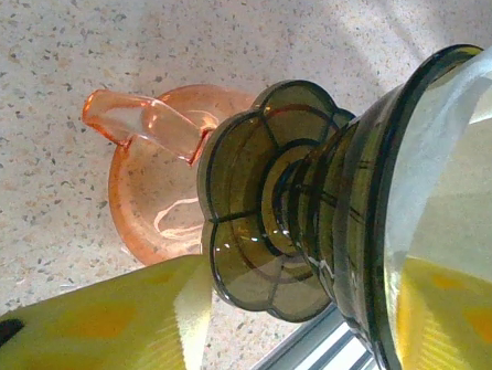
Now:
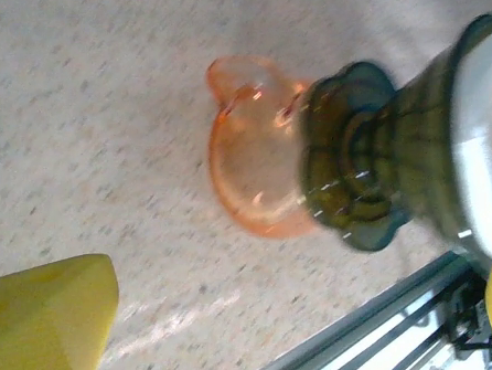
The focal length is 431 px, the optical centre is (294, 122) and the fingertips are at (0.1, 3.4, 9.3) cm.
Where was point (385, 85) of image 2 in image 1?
[324, 104]
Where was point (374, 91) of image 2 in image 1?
[308, 116]
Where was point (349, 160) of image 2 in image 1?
[272, 213]
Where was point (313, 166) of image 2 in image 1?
[218, 239]
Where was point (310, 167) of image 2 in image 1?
[214, 241]
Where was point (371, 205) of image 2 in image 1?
[297, 265]
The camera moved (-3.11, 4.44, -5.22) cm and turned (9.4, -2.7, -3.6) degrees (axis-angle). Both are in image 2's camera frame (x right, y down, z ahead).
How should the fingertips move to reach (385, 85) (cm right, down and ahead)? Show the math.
Match in image 1: (324, 104)
Lens distortion: small
Corrected for the turn = (324, 104) rotated by (-9.4, 2.7, 3.6) degrees = (344, 178)
Shift in y = 178 − 85 = 93 px
Pixels from centre = 178 − 122 = 56 px
Depth = (focal length × move down − pixels from centre × move ahead) ÷ shift = (431 × 4.44 − 56 × (-5.22)) ÷ 93 = (1913.64 − (-292.32)) ÷ 93 = 2205.96 ÷ 93 = 23.7 cm
Right of the camera = (x − centre x) × depth ÷ focal length = (385 − 294) × 23.7 ÷ 431 = 5.0 cm
Down from the camera = (y − centre y) × depth ÷ focal length = (85 − 122) × 23.7 ÷ 431 = -2.0 cm
Offset = (right, down, depth) − fingertips = (5.0, -2.0, 23.7) − (0.1, 3.4, 9.3) = (4.9, -5.4, 14.4) cm
If I closed now, would that point be between the fingertips? no
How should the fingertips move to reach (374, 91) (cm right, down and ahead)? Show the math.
Match in image 1: (308, 116)
Lens distortion: small
Corrected for the turn = (308, 116) rotated by (-9.4, 2.7, 3.6) degrees = (327, 189)
Shift in y = 189 − 91 = 98 px
Pixels from centre = 189 − 122 = 67 px
Depth = (focal length × move down − pixels from centre × move ahead) ÷ shift = (431 × 4.44 − 67 × (-5.22)) ÷ 98 = (1913.64 − (-349.74)) ÷ 98 = 2263.38 ÷ 98 = 23.1 cm
Right of the camera = (x − centre x) × depth ÷ focal length = (374 − 294) × 23.1 ÷ 431 = 4.3 cm
Down from the camera = (y − centre y) × depth ÷ focal length = (91 − 122) × 23.1 ÷ 431 = -1.7 cm
Offset = (right, down, depth) − fingertips = (4.3, -1.7, 23.1) − (0.1, 3.4, 9.3) = (4.2, -5.1, 13.8) cm
If I closed now, would that point be between the fingertips? no
